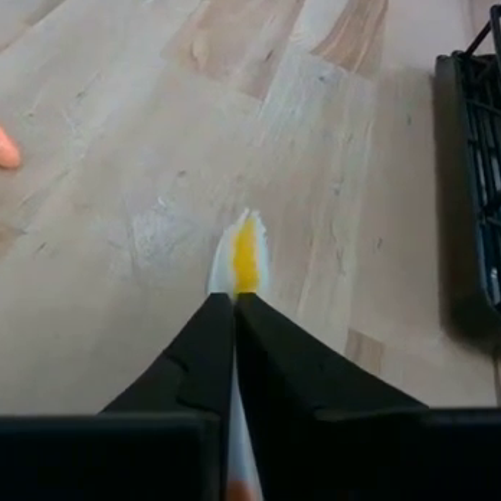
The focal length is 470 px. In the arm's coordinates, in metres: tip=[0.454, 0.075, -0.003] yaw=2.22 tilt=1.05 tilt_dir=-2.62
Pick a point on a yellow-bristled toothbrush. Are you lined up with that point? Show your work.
Yellow-bristled toothbrush: pixel (241, 264)
Going straight down, the gripper lands at: (231, 332)
Error right in the image ≈ 0.003 m
Error up in the image ≈ 0.020 m
Image right, in the arm's axes = (cos(yaw), sin(yaw)) = (cos(2.22), sin(2.22)) = (-0.605, 0.797)
Image up, in the arm's axes = (-sin(yaw), cos(yaw)) = (-0.797, -0.605)
Move = error right × image right + error up × image up = 0.003 × (-0.605, 0.797) + 0.020 × (-0.797, -0.605) = (-0.018, -0.010) m
Target = tip + move = (0.454, 0.075) + (-0.018, -0.010) = (0.436, 0.065) m
Distance to move = √((-0.018)² + (-0.010)²) = 0.021 m
Lined up (within 0.02 m)? 0.021 ≥ 0.02, so no
